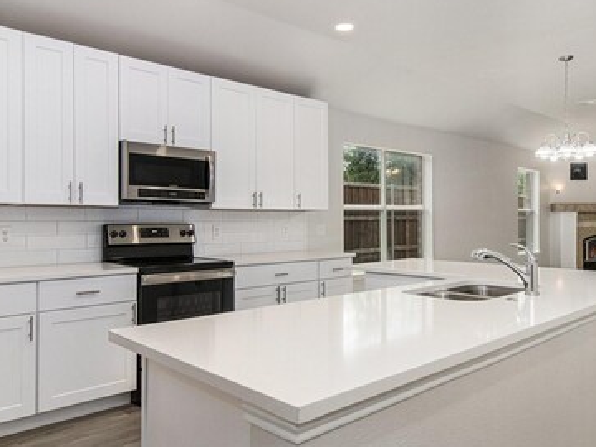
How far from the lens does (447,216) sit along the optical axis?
6831 mm

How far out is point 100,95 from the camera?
3.35 metres

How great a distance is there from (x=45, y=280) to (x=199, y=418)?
76.5 inches

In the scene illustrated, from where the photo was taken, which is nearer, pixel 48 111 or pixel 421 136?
pixel 48 111

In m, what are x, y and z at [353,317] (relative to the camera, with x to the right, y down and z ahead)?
(0.19, 0.31, 1.73)

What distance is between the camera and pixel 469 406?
4.64 ft

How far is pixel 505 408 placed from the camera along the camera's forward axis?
1562 millimetres

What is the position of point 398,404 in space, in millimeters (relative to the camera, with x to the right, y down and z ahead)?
(228, 413, 1180)

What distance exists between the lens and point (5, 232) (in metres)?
3.25

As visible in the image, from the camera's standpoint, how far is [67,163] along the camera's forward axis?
3.21 meters

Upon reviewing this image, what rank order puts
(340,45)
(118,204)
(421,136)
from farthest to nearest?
(421,136)
(340,45)
(118,204)

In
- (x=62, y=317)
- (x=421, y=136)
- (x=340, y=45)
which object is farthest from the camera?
(x=421, y=136)

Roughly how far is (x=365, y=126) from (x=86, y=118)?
10.3ft

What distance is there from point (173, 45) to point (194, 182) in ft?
3.31

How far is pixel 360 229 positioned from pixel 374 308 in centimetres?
389

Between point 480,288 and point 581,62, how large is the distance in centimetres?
306

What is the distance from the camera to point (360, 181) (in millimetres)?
5739

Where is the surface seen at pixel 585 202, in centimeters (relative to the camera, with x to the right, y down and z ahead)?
(528, -38, 951)

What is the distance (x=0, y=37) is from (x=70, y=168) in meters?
0.81

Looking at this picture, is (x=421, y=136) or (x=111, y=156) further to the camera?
(x=421, y=136)

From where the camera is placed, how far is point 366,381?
41.5 inches

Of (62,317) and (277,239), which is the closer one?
(62,317)

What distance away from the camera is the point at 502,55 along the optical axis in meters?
4.41
